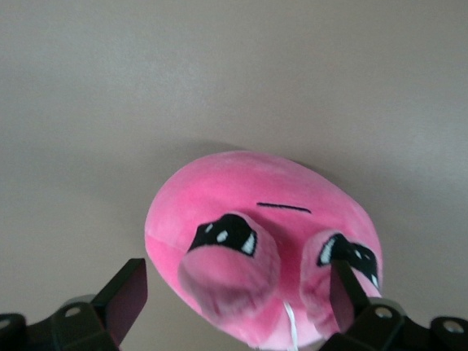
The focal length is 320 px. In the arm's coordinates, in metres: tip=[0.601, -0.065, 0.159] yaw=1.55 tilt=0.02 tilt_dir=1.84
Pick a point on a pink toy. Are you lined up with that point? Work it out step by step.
Pink toy: at (247, 228)
Spot straight below the gripper: (238, 278)
Error right in the picture ≈ 0.005 m
Error up in the picture ≈ 0.025 m
Picture right, in the arm's axes = (cos(yaw), sin(yaw)) = (cos(1.55), sin(1.55)) = (0.021, 1.000)
Picture up, in the arm's axes = (-sin(yaw), cos(yaw)) = (-1.000, 0.021)
Move = error right × picture right + error up × picture up = 0.005 × (0.021, 1.000) + 0.025 × (-1.000, 0.021) = (-0.025, 0.006) m
Target = tip + move = (0.601, -0.065) + (-0.025, 0.006) = (0.576, -0.059) m
Length of the move = √((-0.025)² + 0.006²) = 0.026 m
Lined up (within 0.02 m)? 0.026 ≥ 0.02, so no
